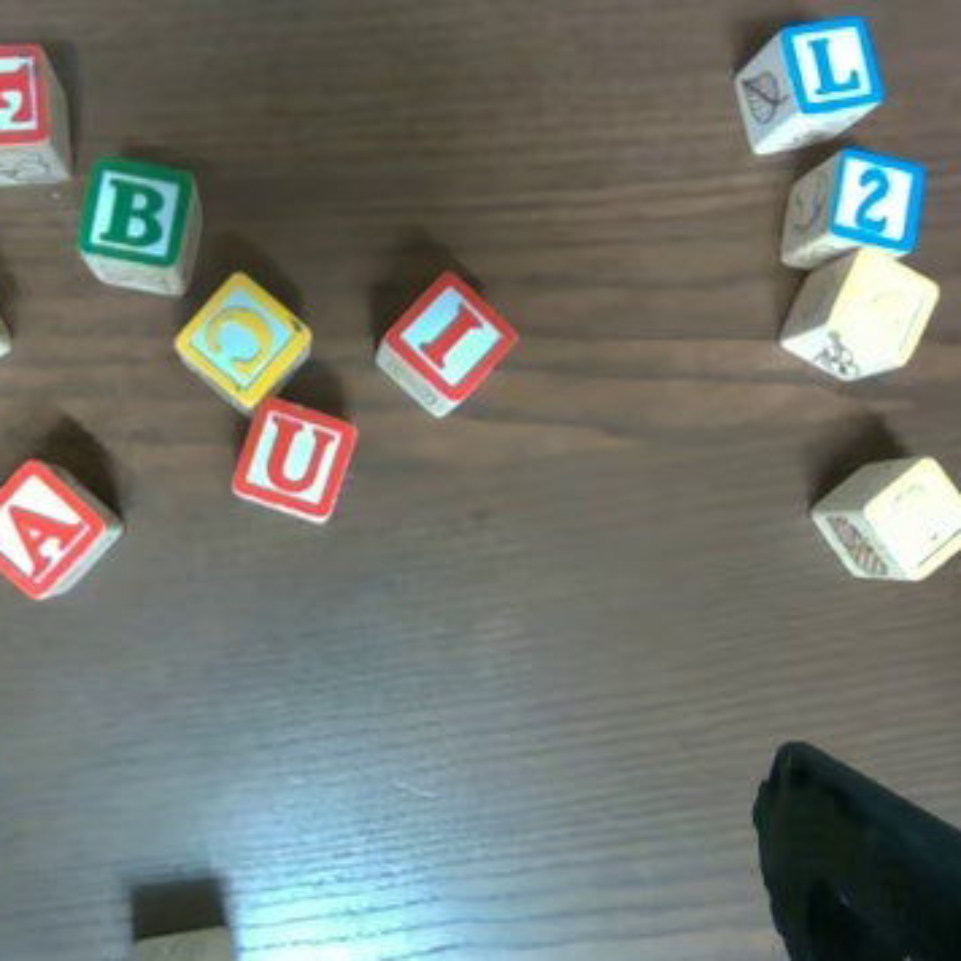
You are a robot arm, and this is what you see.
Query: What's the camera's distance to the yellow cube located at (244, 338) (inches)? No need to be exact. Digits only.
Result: 10
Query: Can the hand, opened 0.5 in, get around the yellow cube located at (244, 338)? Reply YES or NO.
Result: NO
